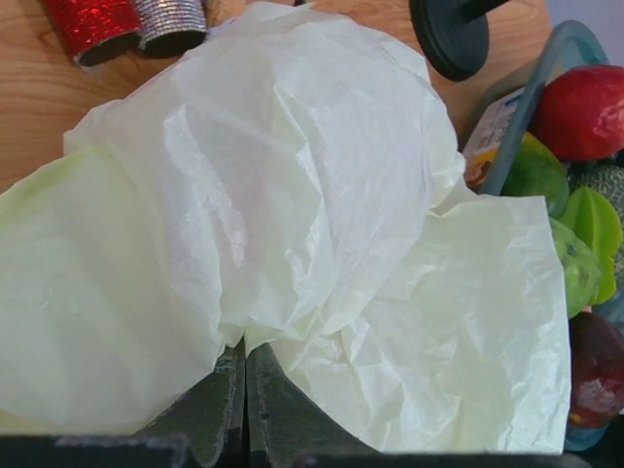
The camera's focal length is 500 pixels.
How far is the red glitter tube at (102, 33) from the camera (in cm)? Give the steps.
Actual size ≈ 3.9 cm
Edge pixels: (59, 33), (138, 33)
Size in the image = 138 - 59 = 79 px
Depth = focal length * actual size / size in the image = 500 * 3.9 / 79 = 24.7 cm
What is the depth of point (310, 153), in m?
0.127
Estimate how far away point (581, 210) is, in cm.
40.0
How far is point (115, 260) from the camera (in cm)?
13.6
